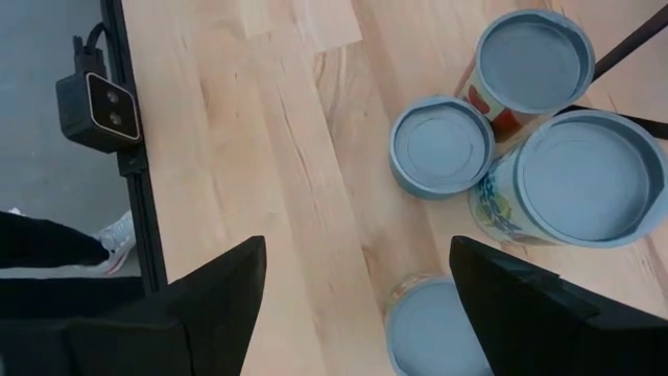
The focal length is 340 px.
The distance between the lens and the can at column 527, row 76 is 8 inches.
